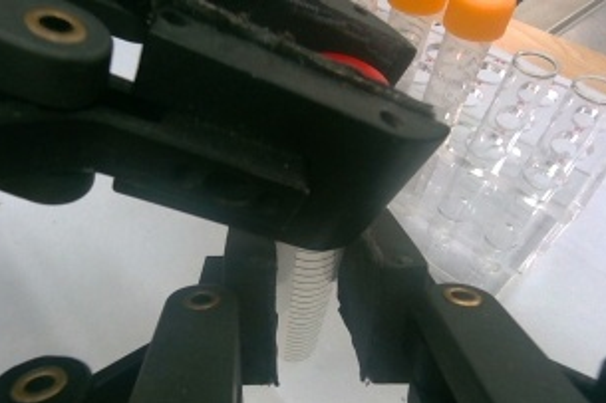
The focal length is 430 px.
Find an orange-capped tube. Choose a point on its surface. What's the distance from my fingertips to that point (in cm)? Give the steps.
Where the fingertips would meet: pixel (309, 263), depth ≈ 11.2 cm
Orange-capped tube: pixel (479, 26), depth ≈ 13.8 cm
Forward = object depth - fingertip depth = 13.8 - 11.2 = 2.6 cm
Right of the fingertips ≈ 5.7 cm
Down from the fingertips ≈ -7.5 cm
Straight-line distance = sqrt(forward^2 + right^2 + down^2) = sqrt(2.6^2 + 5.7^2 + (-7.5)^2) = 9.8 cm
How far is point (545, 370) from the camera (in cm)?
6.3
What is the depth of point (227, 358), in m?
0.067
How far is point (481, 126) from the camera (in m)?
0.178
